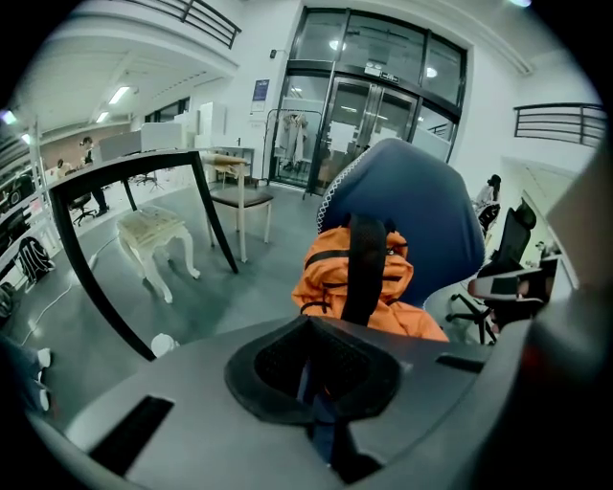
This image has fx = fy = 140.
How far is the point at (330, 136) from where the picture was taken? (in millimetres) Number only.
2364

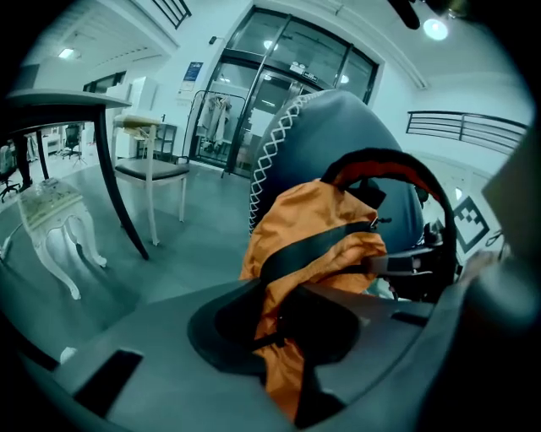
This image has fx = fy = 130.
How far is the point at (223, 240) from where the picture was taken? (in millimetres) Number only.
908

